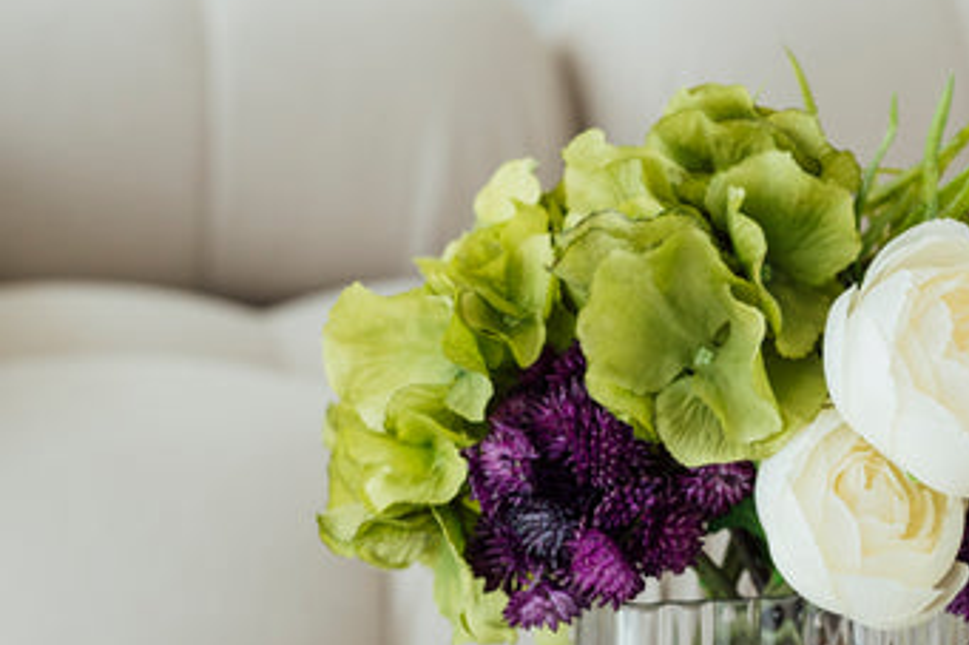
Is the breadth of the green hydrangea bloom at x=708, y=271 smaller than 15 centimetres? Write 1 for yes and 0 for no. 1
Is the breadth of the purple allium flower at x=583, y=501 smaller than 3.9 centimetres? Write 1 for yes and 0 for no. 0
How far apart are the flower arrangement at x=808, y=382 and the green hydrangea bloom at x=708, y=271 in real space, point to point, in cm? 4.9 centimetres.
